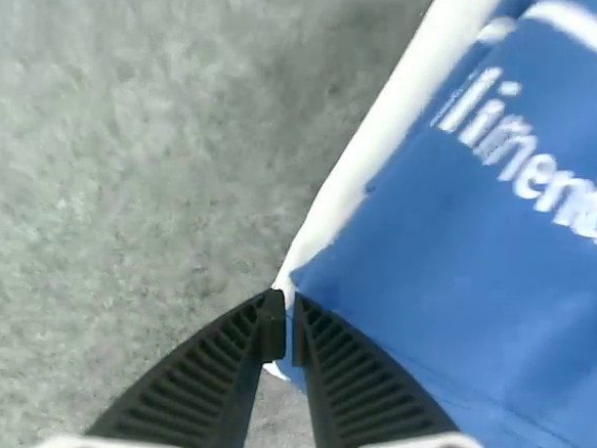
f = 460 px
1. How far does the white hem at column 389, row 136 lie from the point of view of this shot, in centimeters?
14.1
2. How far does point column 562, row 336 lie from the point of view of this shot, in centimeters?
13.8
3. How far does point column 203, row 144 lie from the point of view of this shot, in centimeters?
15.7
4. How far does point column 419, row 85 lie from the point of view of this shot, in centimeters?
13.8
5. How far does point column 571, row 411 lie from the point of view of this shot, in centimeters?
14.1
